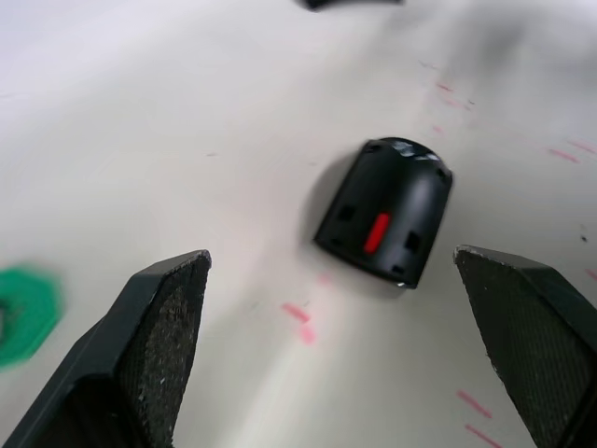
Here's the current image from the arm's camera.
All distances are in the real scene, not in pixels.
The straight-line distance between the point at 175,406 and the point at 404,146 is 18.8 cm.
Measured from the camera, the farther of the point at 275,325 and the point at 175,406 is the point at 275,325.
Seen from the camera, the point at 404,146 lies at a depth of 21.9 cm.
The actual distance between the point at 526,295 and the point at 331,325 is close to 11.3 cm.
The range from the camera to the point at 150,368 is 6.3 cm.
